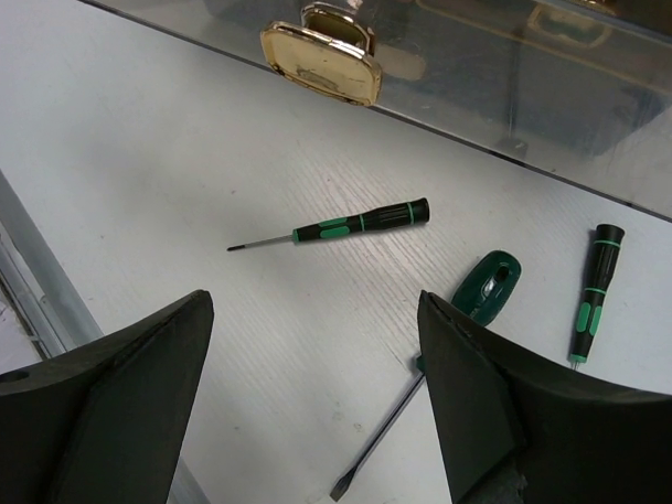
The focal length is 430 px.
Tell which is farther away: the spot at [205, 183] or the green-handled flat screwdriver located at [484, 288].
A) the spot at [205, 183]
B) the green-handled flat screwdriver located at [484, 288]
A

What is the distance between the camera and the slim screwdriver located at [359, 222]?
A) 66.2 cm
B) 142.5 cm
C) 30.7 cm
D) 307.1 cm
C

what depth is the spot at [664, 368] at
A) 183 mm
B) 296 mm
B

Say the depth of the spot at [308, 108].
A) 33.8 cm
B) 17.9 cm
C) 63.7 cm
A

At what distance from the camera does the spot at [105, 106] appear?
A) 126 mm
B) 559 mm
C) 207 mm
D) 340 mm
D

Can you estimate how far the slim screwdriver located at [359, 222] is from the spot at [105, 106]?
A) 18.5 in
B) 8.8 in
B

